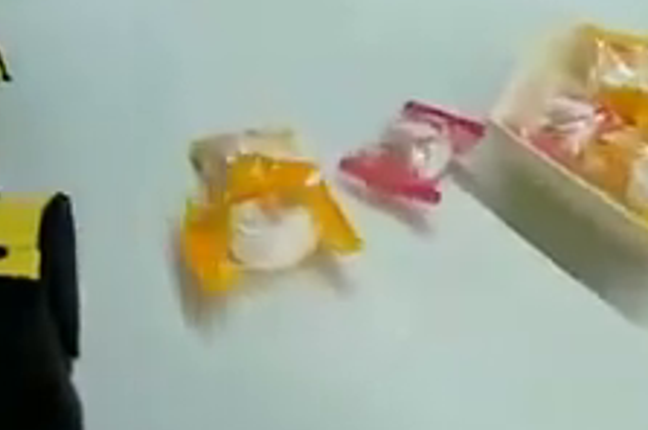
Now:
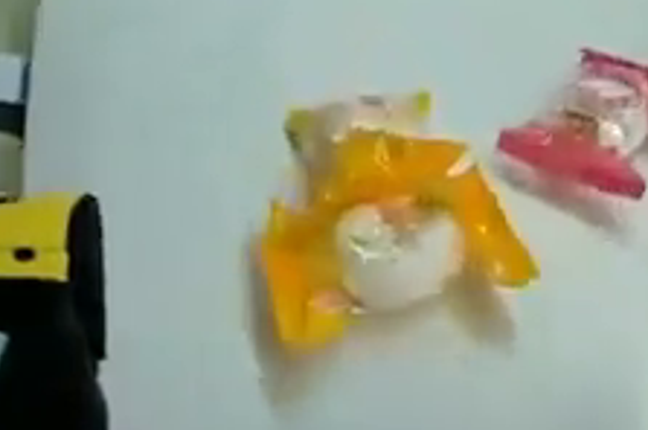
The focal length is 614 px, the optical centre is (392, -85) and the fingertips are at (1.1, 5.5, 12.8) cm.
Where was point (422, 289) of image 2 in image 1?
[288, 255]
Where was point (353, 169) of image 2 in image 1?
[239, 179]
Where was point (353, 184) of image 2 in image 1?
[239, 188]
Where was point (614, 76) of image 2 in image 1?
[425, 121]
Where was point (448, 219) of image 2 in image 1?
[305, 212]
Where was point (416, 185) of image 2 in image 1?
[282, 189]
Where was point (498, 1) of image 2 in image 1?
[348, 58]
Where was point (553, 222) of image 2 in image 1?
[376, 218]
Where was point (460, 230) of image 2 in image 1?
[313, 220]
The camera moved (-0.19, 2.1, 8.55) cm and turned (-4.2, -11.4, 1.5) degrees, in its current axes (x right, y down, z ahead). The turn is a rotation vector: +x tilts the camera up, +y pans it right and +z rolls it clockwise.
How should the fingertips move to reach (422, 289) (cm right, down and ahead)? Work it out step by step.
Match in image 1: (288, 255)
Lens distortion: too large to triangulate
Estimated depth: about 13.3 cm
Right of the camera: about 0.8 cm
Down from the camera: about 9.4 cm
From the fingertips = (right, down, depth) - fingertips = (0.8, 9.4, 13.3) - (1.1, 5.5, 12.8) = (-0.3, 3.9, 0.5) cm
Between the fingers? no
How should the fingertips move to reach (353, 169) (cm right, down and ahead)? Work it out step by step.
Match in image 1: (239, 179)
Lens distortion: too large to triangulate
Estimated depth: about 16.1 cm
Right of the camera: about -1.1 cm
Down from the camera: about 7.1 cm
From the fingertips = (right, down, depth) - fingertips = (-1.1, 7.1, 16.1) - (1.1, 5.5, 12.8) = (-2.2, 1.6, 3.3) cm
Between the fingers? no
